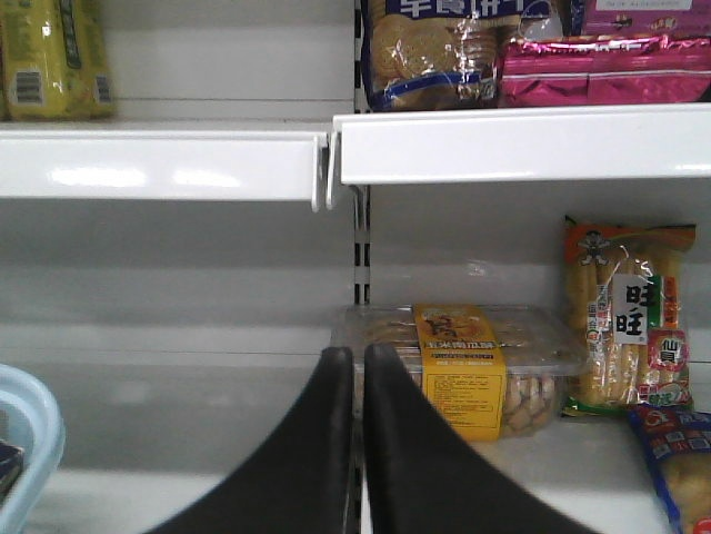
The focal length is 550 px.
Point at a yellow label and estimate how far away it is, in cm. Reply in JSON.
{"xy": [462, 358], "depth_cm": 48.6}
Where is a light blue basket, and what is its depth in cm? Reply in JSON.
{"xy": [36, 427], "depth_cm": 31.7}
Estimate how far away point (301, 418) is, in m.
0.09
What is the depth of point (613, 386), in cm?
54.9
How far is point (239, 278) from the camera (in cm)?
65.1
